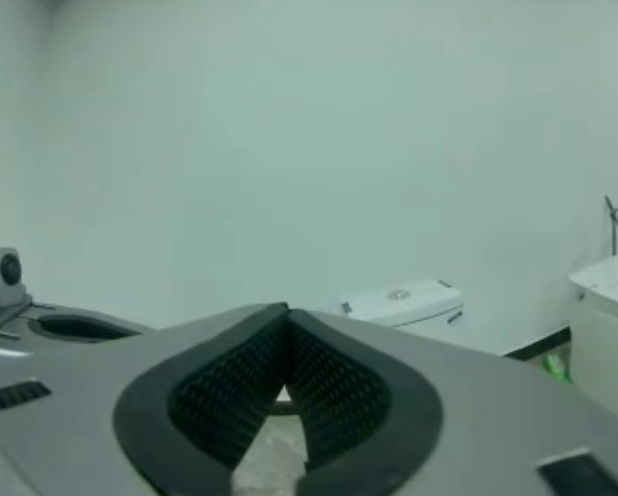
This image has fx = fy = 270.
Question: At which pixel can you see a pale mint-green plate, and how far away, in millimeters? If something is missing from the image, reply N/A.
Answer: N/A

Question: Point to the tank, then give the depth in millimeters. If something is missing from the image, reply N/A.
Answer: [403, 306], 743 mm

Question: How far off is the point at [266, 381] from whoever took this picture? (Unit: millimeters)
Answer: 103 mm

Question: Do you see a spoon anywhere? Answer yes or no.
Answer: no

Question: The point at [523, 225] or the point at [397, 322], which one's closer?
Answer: the point at [397, 322]

